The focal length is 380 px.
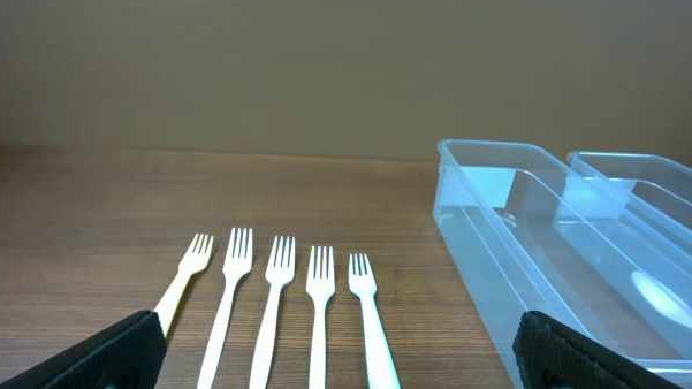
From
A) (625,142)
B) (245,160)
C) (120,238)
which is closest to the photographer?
(120,238)

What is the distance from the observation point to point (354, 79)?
575 mm

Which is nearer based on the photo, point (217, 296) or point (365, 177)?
point (217, 296)

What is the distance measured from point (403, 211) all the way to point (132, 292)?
1.054ft

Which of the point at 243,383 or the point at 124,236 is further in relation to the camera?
the point at 124,236

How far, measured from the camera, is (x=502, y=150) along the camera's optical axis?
18.07 inches

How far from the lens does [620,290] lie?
1.256 ft

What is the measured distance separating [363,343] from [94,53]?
556 millimetres

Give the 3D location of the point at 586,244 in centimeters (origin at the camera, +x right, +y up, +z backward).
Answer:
(27.6, -5.8, -42.7)

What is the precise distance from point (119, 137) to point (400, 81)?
0.463 metres

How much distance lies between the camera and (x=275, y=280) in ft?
1.172

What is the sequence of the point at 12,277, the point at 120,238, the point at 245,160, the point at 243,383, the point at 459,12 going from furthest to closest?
the point at 245,160 → the point at 459,12 → the point at 120,238 → the point at 12,277 → the point at 243,383

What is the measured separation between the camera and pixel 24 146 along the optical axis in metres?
0.584

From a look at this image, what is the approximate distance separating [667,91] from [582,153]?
0.306 meters

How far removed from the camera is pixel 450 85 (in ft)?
1.921

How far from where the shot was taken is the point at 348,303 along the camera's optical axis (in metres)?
0.343

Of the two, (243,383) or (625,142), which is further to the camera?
(625,142)

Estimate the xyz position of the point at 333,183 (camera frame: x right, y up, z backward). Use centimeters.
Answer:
(-1.9, 1.6, -54.9)

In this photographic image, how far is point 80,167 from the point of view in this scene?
53.9cm

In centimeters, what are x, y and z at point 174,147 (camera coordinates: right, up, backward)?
(-28.6, 7.8, -61.9)

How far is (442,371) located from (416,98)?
423 millimetres

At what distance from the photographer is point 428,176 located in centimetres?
59.7

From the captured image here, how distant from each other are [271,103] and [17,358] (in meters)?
0.432
